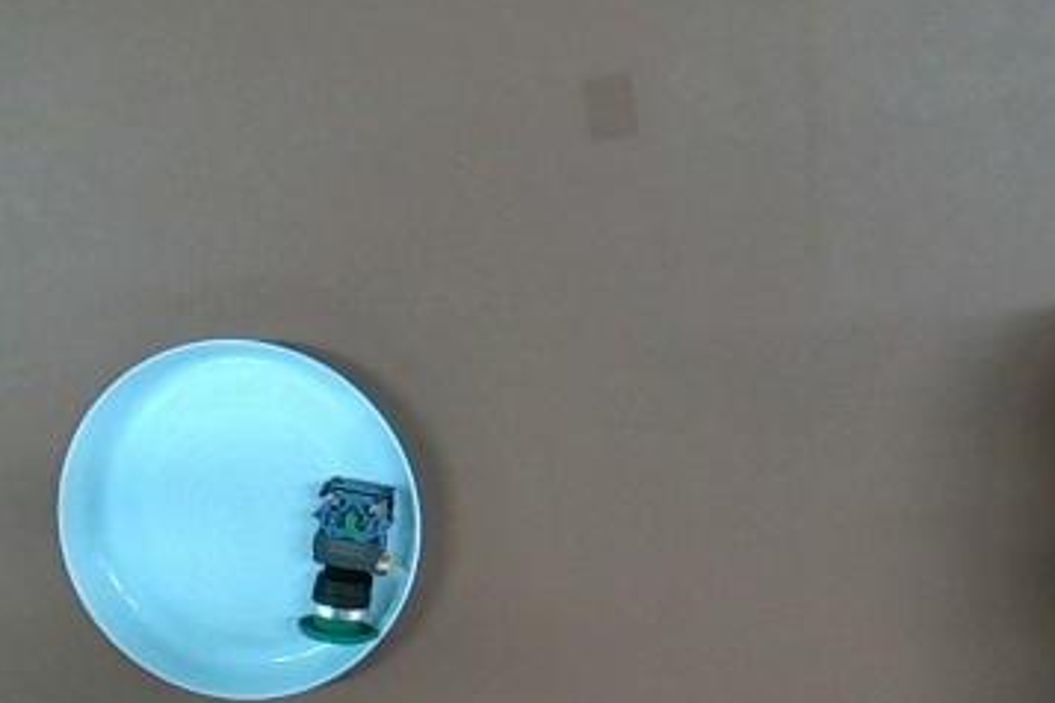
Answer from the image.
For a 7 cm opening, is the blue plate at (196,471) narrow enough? no
